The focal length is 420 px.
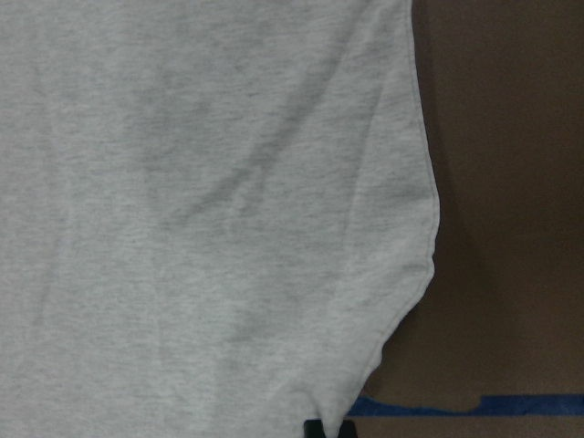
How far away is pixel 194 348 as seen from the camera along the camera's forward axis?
0.225m

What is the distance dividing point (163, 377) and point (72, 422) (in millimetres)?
66

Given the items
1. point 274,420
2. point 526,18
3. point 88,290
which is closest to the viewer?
point 526,18

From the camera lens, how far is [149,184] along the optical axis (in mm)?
226

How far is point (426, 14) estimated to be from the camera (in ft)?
0.646

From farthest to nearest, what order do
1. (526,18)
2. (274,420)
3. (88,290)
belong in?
(88,290) → (274,420) → (526,18)

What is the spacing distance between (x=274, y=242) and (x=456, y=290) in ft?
0.299

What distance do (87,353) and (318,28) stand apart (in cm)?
21.5

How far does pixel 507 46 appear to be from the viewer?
191 mm

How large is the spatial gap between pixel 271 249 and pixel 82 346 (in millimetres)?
124

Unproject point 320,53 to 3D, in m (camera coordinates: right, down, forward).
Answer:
(0.013, -0.080, 0.205)

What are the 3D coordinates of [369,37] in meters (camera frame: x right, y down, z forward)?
(0.036, -0.086, 0.201)

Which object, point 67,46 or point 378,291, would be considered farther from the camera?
point 67,46

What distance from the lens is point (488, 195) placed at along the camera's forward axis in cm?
19.6

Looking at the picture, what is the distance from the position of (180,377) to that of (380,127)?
0.167 metres

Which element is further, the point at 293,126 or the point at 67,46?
the point at 67,46

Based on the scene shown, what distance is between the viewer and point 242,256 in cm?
21.8

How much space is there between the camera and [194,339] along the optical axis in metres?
0.225

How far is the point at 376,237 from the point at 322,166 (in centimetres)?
4.3

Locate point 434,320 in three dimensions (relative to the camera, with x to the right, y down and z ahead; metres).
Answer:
(0.068, 0.050, 0.203)

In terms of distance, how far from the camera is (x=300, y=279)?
0.213m

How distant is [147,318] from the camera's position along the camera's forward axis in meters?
0.230
